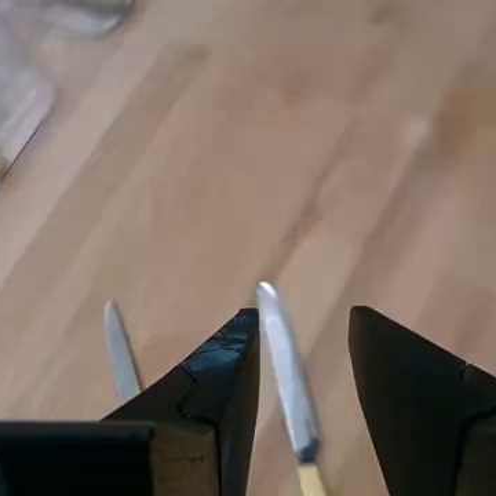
Project the fingertip-to-thin silvery blade near (276,329) vector onto the approach axis: how long is it? I need it in centimetres. Format: JSON
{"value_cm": 14.4}
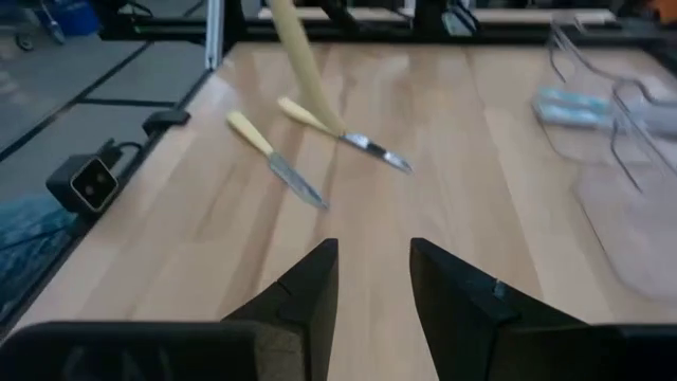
Project the fingertip-to-green-handled knife near (238,121) vector onto the approach axis: how long is it? I need it in centimetres. Format: JSON
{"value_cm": 34.6}
